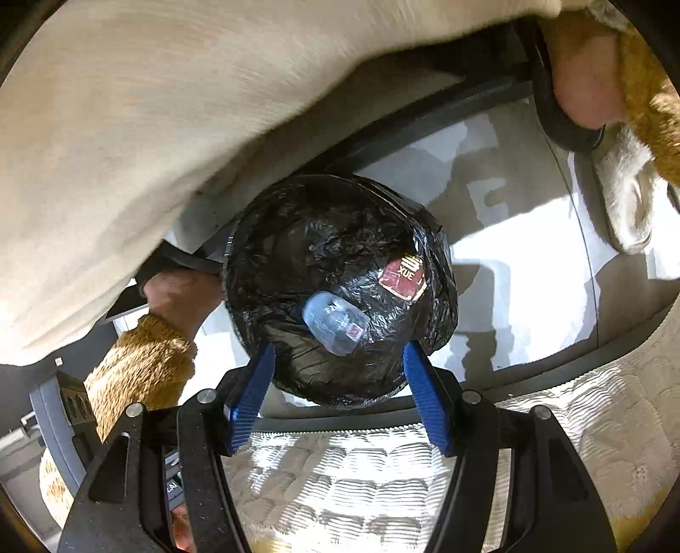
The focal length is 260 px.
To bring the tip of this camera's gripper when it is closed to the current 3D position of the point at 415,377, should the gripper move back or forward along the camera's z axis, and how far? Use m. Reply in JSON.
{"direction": "back", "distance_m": 0.036}

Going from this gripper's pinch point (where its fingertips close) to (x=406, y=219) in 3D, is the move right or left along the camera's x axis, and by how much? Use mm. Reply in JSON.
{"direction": "right", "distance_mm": 51}

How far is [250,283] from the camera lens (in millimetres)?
304

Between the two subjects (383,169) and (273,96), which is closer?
(273,96)

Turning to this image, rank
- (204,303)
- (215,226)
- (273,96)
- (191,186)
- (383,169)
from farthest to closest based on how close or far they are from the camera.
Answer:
(215,226)
(204,303)
(383,169)
(191,186)
(273,96)

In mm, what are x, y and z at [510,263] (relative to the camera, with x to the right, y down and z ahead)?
(233, -25, 294)

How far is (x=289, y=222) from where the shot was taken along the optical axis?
0.312 meters

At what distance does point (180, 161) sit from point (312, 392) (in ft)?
0.881

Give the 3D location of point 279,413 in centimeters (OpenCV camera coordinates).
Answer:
(-13.6, 30.9, 54.9)

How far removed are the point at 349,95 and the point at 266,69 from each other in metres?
0.344

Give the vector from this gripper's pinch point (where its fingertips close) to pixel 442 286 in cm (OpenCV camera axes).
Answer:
(8.0, -3.3, 6.0)

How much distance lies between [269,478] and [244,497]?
0.145 feet

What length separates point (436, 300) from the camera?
186 mm

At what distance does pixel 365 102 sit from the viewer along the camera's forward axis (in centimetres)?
30.3

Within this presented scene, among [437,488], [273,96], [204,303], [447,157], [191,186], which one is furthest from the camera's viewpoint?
[204,303]

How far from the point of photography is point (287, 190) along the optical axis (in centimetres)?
24.4

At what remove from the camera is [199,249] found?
0.372 meters

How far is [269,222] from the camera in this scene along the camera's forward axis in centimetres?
28.5

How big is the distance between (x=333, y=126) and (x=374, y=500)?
466 millimetres

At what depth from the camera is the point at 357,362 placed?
0.330 meters

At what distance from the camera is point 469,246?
0.312 m

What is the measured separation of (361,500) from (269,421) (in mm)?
356

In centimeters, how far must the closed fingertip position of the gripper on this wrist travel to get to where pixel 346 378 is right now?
19.0

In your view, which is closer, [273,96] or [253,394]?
[273,96]

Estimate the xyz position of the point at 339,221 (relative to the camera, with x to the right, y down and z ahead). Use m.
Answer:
(0.003, -0.078, 0.327)

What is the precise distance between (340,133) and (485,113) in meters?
0.210
